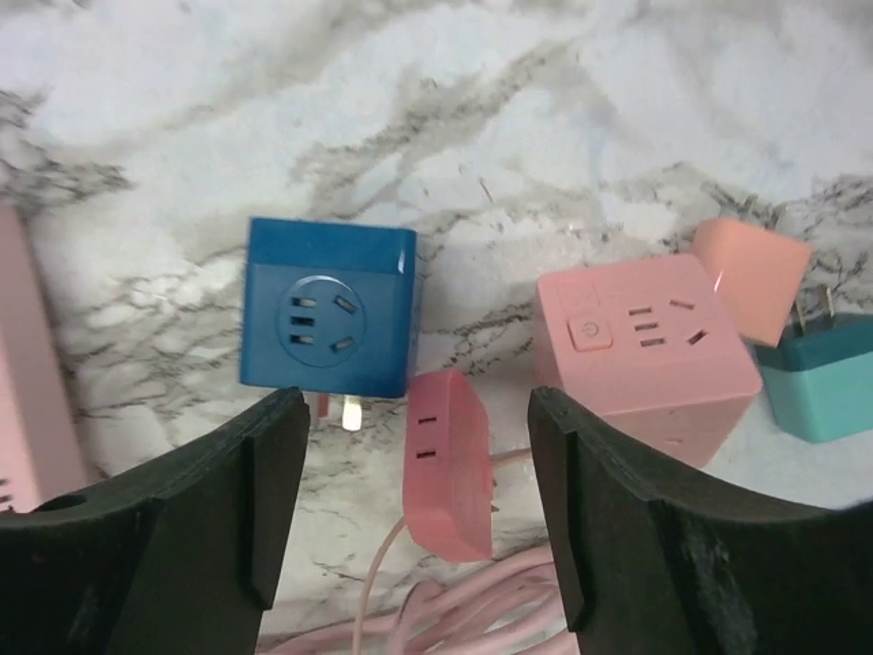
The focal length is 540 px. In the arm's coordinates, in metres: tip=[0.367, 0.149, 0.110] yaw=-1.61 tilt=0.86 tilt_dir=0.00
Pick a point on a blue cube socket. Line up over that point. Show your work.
Blue cube socket: pixel (332, 310)
Spot straight below the gripper: (427, 385)
Gap right in the picture ≈ -0.032 m
Gap up in the picture ≈ 0.026 m
Picture right, in the arm's axes = (cos(yaw), sin(yaw)) = (cos(-1.61), sin(-1.61)) = (-0.039, -0.999)
Picture up, in the arm's axes = (-sin(yaw), cos(yaw)) = (0.999, -0.039)
Move = gap right * picture right + gap up * picture up = -0.032 * (-0.039, -0.999) + 0.026 * (0.999, -0.039) = (0.027, 0.031) m
New position = tip + move = (0.367, 0.149) + (0.027, 0.031) = (0.394, 0.180) m
Length of the move = sqrt(0.027^2 + 0.031^2) = 0.041 m
Lined up already (within 0.02 m)? 0.041 >= 0.02, so no
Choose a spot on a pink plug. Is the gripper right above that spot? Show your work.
Pink plug: pixel (446, 463)
Spot straight below the gripper: (427, 385)
Gap right in the picture ≈ 0.007 m
Gap up in the picture ≈ -0.021 m
Picture right, in the arm's axes = (cos(yaw), sin(yaw)) = (cos(-1.61), sin(-1.61)) = (-0.039, -0.999)
Picture up, in the arm's axes = (-sin(yaw), cos(yaw)) = (0.999, -0.039)
Move = gap right * picture right + gap up * picture up = 0.007 * (-0.039, -0.999) + (-0.021) * (0.999, -0.039) = (-0.021, -0.006) m
New position = tip + move = (0.367, 0.149) + (-0.021, -0.006) = (0.346, 0.143) m
Length of the move = sqrt((-0.021)^2 + (-0.006)^2) = 0.022 m
Lined up (within 0.02 m)? 0.022 >= 0.02, so no
